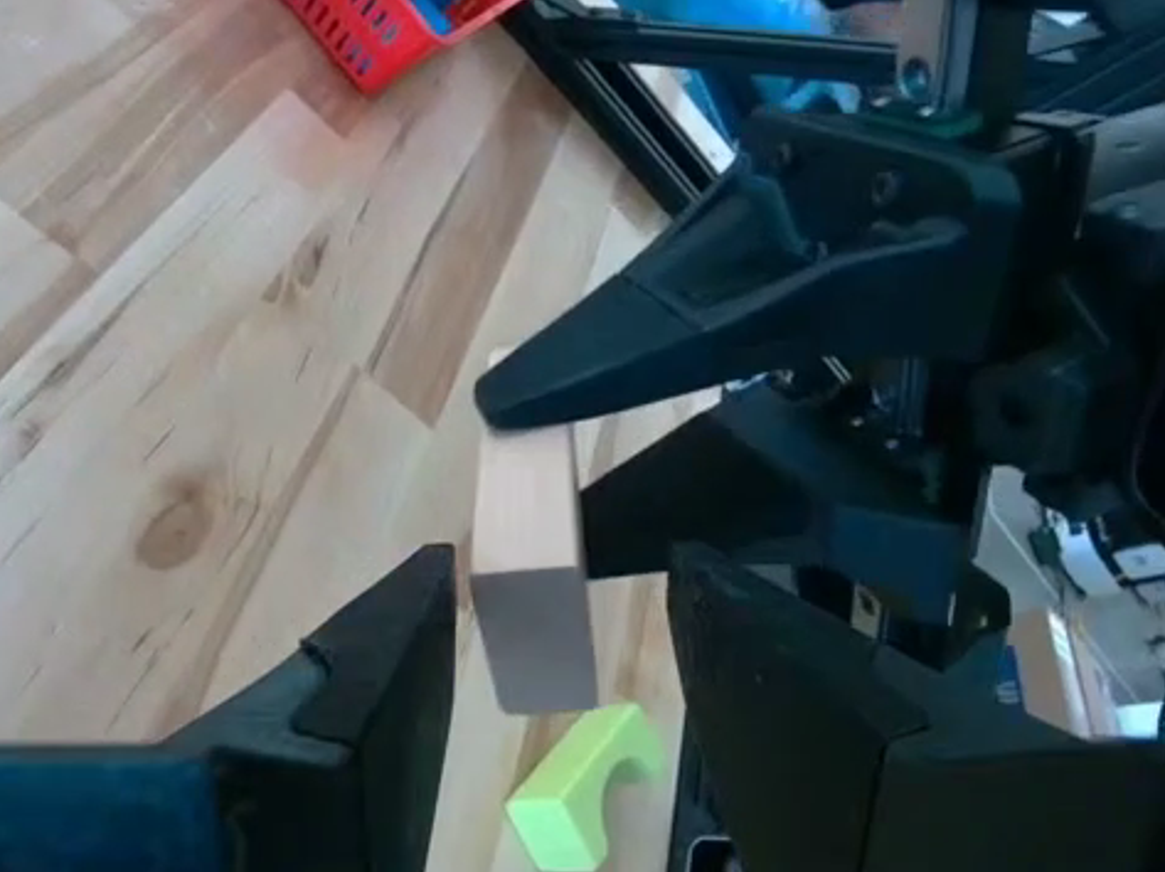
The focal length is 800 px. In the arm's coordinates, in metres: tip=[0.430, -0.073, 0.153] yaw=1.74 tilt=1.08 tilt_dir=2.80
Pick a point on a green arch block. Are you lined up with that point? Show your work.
Green arch block: pixel (584, 784)
Where the gripper would land if lowered vertically: (574, 584)
Gap right in the image ≈ 0.154 m
Gap up in the image ≈ 0.000 m
Image right, in the arm's axes = (cos(yaw), sin(yaw)) = (cos(1.74), sin(1.74)) = (-0.168, 0.986)
Image up, in the arm's axes = (-sin(yaw), cos(yaw)) = (-0.986, -0.168)
Move = gap right * image right + gap up * image up = 0.154 * (-0.168, 0.986) + 0.000 * (-0.986, -0.168) = (-0.026, 0.152) m
New position = tip + move = (0.430, -0.073) + (-0.026, 0.152) = (0.404, 0.079) m
Distance to move = sqrt((-0.026)^2 + 0.152^2) = 0.154 m
Lined up (within 0.02 m)? 0.154 >= 0.02, so no
